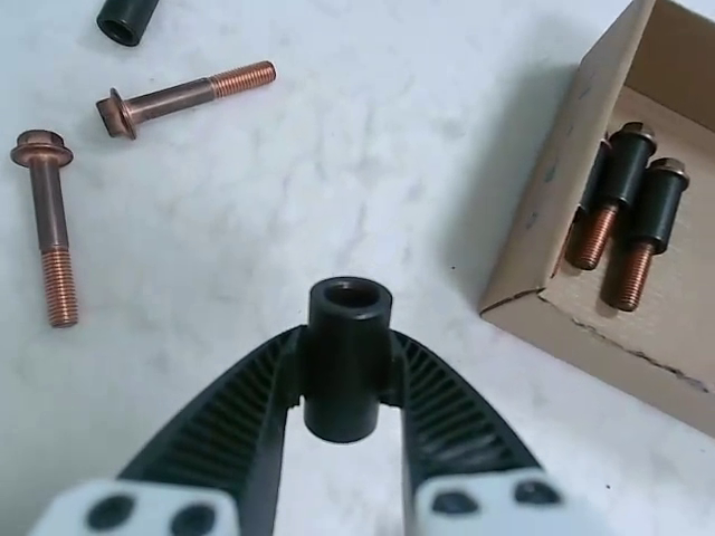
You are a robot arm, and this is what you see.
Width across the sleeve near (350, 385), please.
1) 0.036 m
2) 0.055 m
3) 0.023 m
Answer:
3
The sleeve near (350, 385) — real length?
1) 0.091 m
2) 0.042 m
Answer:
2
